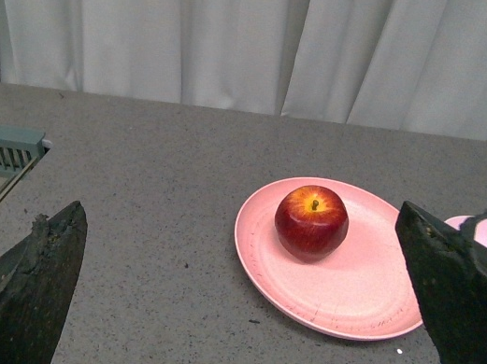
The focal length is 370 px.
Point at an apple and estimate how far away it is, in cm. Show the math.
Location: (310, 217)
Endpoints: (285, 248), (338, 195)
Size in pixels = sqrt((338 - 285)**2 + (248 - 195)**2) = 75 px
True size ~ 8.4 cm
Depth = focal length * true size / size in pixels = 370 * 8.4 / 75 = 41.4 cm
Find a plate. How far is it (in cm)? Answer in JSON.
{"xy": [354, 294], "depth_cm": 39.9}
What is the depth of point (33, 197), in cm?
51.8
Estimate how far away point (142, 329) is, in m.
0.36
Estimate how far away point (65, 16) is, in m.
0.72
